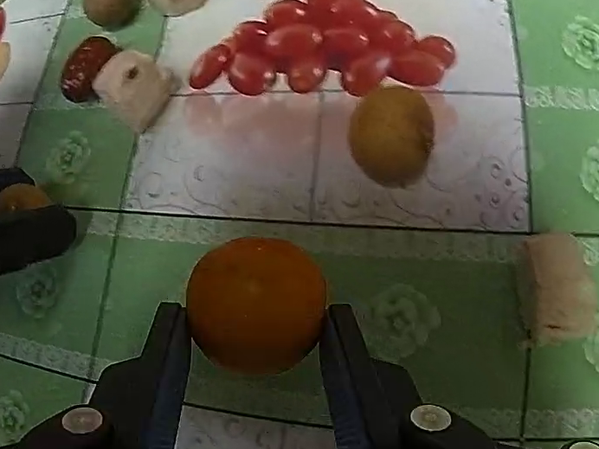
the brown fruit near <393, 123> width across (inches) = 1
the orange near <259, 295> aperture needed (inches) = 1
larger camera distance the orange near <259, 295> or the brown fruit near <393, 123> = brown fruit
